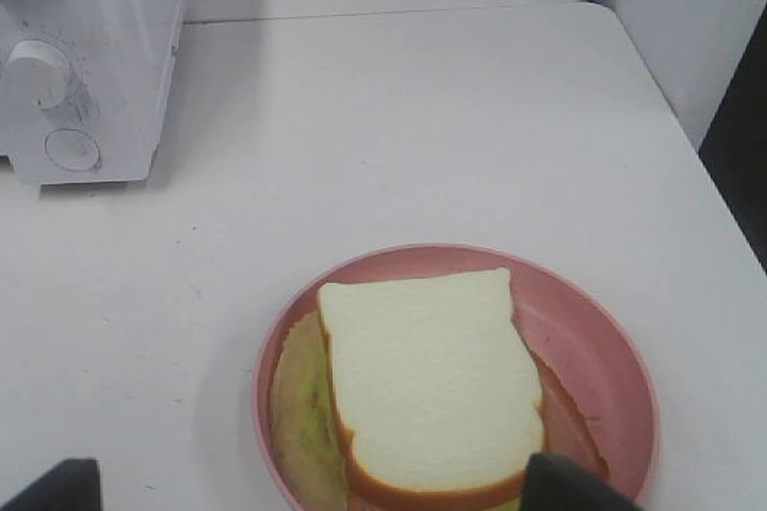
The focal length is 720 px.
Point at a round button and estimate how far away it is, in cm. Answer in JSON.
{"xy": [71, 148], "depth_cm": 49.6}
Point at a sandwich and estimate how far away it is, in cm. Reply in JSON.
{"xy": [414, 405], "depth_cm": 35.1}
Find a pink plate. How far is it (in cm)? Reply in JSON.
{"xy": [562, 325], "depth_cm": 42.6}
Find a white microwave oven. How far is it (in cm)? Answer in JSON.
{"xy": [55, 86], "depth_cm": 44.1}
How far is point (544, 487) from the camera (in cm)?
10.9
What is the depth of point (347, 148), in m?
0.565
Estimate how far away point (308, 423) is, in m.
0.392
